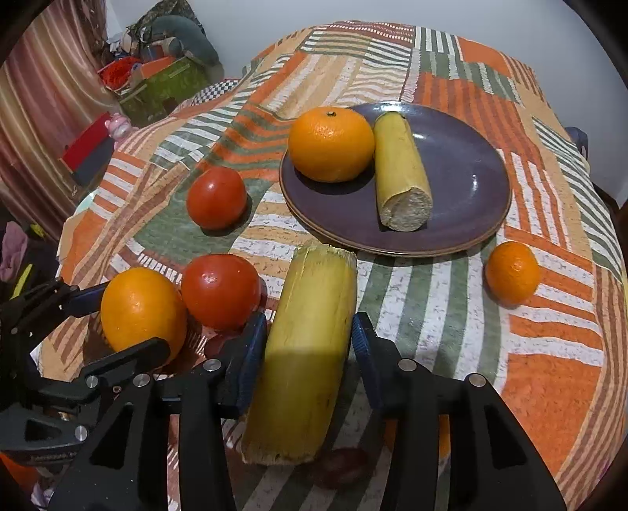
Find the depth of the point at <157, 105>.

96.3 cm

Looking at this photo, is the point at <353, 460> farther from the camera than the point at <324, 94>? Yes or no?

No

Of the two, the point at <179, 282> and the point at <191, 274>, which is closest to the camera?

The point at <191, 274>

